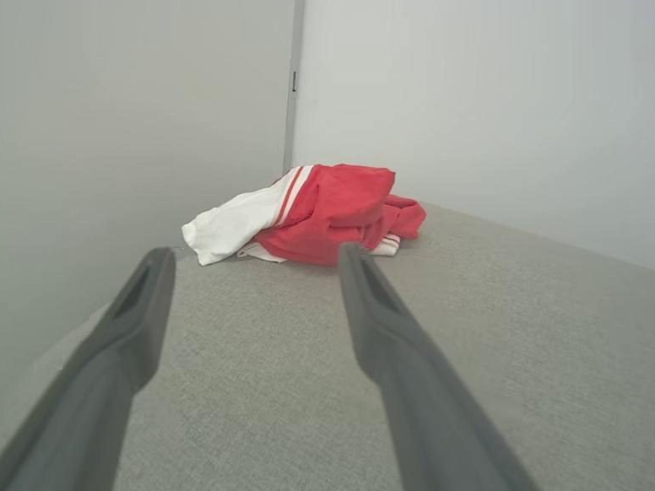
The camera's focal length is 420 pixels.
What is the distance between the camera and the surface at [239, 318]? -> Its depth is about 32.5 centimetres.
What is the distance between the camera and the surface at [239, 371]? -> Its depth is about 28.1 centimetres.
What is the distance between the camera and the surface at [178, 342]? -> Its depth is about 29.8 centimetres.
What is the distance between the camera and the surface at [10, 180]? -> Its depth is about 39.5 centimetres.
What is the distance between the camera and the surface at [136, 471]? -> Its depth is about 22.7 centimetres.
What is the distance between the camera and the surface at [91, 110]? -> Its depth is about 45.0 centimetres.
